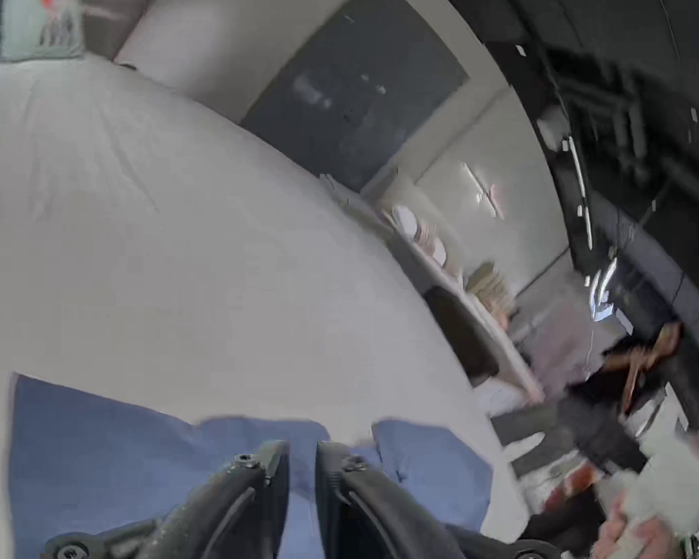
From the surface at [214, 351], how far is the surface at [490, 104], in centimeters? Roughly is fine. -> 385
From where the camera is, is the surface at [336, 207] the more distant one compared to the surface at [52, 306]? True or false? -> true
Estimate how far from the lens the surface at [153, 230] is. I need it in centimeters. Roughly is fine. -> 26
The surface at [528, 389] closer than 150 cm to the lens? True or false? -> false
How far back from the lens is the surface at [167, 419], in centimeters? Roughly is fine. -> 14
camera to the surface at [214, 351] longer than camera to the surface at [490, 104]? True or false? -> false
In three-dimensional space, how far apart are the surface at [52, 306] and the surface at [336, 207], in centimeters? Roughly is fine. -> 100
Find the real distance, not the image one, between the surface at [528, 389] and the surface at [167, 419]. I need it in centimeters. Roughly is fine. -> 321
